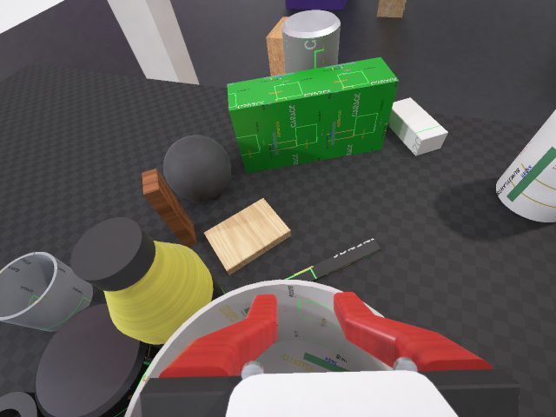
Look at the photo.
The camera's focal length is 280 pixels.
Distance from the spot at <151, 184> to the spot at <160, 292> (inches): 4.8 in
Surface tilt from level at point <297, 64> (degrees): 90°
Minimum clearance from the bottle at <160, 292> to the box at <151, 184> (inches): 2.6 in
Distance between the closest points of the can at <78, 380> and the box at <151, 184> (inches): 2.8 in
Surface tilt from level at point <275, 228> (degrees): 0°
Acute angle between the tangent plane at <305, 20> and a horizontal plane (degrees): 0°
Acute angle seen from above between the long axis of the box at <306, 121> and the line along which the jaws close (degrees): 7°
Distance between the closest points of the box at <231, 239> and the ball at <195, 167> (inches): 1.2 in
